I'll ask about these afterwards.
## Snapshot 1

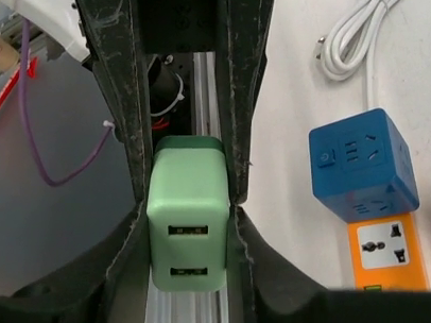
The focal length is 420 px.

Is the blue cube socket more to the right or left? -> Right
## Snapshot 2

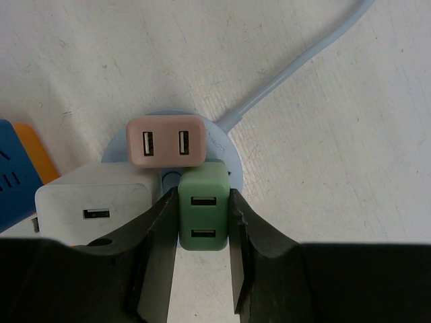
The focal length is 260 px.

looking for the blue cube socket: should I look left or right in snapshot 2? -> Left
